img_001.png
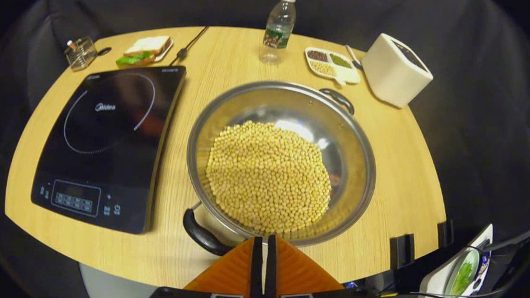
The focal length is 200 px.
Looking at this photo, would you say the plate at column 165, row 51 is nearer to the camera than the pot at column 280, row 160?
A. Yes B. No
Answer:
B
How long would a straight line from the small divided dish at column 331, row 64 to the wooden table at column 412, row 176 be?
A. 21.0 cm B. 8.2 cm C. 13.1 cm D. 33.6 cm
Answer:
D
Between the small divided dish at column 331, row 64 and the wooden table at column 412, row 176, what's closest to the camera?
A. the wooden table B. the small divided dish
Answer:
A
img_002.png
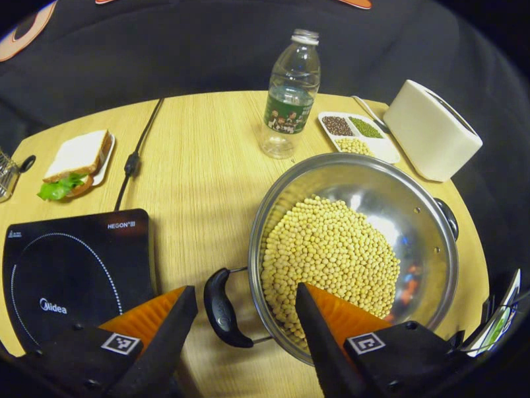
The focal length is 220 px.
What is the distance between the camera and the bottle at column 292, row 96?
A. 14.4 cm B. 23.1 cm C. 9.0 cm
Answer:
B
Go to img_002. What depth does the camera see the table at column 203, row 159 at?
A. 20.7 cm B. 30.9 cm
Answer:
B
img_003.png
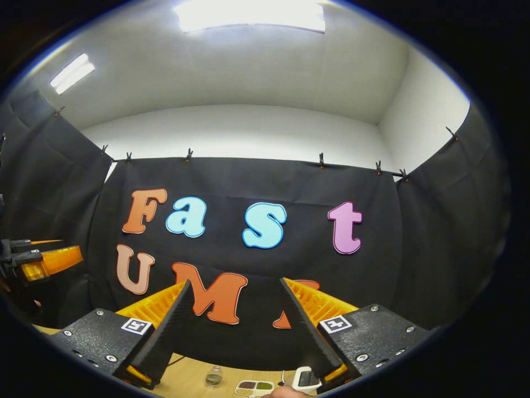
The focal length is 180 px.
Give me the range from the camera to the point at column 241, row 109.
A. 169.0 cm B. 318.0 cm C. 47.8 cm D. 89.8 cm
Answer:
A
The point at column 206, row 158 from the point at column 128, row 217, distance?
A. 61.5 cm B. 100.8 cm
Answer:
A
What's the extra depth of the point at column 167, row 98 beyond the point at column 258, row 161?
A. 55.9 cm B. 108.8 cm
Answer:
A
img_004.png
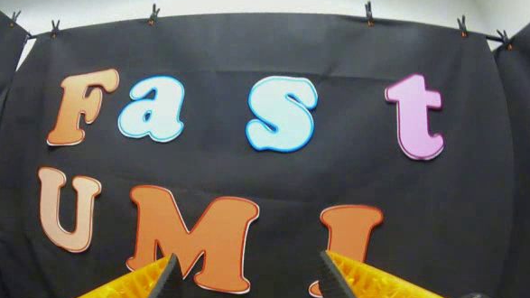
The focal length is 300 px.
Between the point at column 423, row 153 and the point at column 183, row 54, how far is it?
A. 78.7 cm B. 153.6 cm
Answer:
A
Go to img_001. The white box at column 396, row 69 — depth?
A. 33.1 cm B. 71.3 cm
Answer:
A
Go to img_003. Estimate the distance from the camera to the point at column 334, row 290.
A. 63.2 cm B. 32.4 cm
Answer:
A
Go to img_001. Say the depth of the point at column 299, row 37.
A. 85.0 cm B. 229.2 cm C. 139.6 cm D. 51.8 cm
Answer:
D
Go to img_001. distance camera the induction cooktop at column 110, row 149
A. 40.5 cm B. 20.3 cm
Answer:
B
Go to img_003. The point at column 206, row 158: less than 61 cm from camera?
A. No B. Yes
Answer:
A
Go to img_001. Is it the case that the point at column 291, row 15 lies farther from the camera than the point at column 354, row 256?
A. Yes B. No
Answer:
A
